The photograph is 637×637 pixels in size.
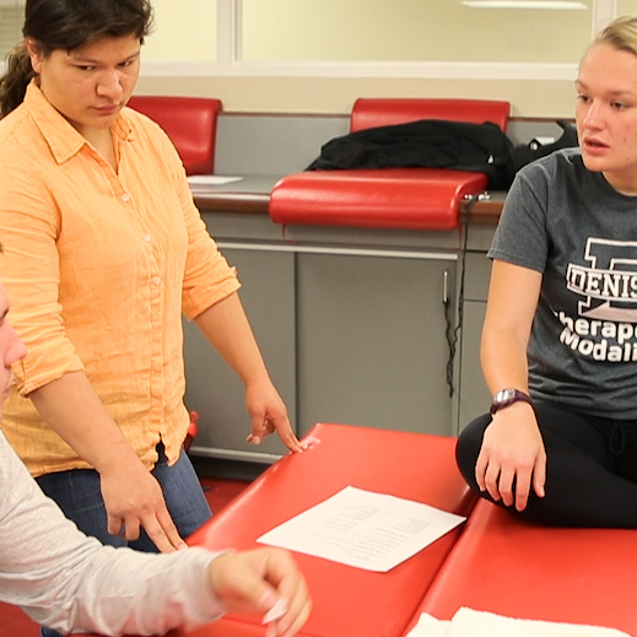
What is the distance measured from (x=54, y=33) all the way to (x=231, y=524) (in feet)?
2.47

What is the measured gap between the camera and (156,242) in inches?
67.7

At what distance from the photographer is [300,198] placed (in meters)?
3.14

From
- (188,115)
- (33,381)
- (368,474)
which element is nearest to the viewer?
(33,381)

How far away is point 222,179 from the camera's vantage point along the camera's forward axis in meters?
3.74

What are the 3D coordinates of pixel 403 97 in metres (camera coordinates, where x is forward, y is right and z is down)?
(3.89, 0.30, -0.77)

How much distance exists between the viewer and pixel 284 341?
10.8 feet

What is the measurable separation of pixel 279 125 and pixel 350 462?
232 centimetres

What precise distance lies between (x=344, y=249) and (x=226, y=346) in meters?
1.28

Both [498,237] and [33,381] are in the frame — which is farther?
[498,237]

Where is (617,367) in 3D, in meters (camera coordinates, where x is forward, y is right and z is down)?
(1.84, 0.50, 0.08)

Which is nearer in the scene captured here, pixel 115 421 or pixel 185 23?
pixel 115 421

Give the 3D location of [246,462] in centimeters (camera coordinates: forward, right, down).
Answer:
(345, -23, 45)

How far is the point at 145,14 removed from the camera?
164cm

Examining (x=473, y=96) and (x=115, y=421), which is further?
(x=473, y=96)

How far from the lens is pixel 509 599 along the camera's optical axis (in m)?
1.38

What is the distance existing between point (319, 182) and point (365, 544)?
1742 millimetres

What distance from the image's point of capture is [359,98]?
3926 mm

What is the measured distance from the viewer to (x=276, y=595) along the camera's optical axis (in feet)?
3.82

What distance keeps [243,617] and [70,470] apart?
517mm

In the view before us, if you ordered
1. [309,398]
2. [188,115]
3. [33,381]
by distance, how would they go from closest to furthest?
[33,381] < [309,398] < [188,115]

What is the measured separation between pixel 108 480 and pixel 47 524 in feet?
0.83

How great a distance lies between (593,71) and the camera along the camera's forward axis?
5.92 feet
